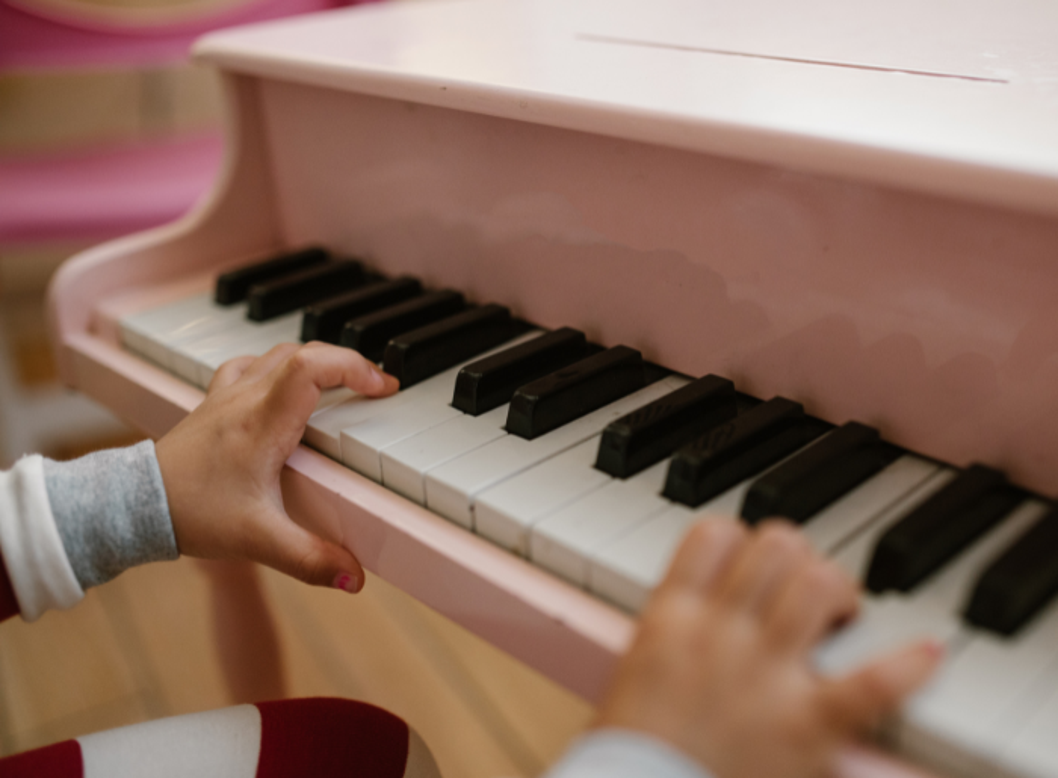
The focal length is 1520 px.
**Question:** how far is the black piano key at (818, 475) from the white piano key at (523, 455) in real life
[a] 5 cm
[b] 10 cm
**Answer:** [b]

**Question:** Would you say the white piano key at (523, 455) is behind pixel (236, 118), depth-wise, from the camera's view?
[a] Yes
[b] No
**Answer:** [b]

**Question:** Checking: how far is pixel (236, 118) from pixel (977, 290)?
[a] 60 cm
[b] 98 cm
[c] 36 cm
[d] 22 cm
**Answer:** [c]

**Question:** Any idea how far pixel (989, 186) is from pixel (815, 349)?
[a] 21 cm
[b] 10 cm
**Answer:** [b]

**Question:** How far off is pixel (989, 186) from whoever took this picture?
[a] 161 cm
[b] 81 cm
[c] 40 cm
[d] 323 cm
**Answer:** [c]

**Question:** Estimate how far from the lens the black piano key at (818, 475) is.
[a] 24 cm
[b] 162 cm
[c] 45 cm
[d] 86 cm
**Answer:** [c]

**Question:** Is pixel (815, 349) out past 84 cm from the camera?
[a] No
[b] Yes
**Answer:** [a]

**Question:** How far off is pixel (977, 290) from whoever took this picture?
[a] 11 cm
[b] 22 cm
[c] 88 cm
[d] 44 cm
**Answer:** [d]

